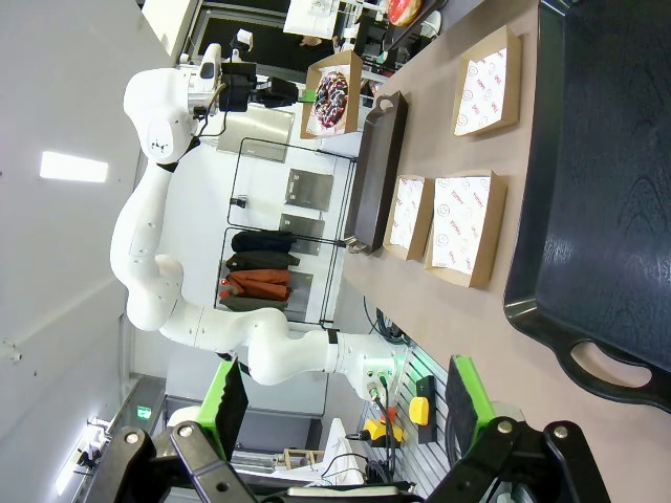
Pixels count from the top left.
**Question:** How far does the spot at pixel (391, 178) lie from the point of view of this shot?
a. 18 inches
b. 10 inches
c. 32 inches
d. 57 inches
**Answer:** c

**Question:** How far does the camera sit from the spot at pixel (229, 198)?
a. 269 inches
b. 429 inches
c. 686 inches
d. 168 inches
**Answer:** d

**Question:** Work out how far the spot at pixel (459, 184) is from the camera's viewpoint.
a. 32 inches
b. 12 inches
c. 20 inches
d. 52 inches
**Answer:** c

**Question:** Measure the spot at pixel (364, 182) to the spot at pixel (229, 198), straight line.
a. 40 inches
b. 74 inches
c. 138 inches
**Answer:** c

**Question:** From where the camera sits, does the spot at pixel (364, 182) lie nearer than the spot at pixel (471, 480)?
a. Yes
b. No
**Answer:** b

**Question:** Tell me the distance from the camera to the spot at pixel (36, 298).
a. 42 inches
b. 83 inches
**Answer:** b

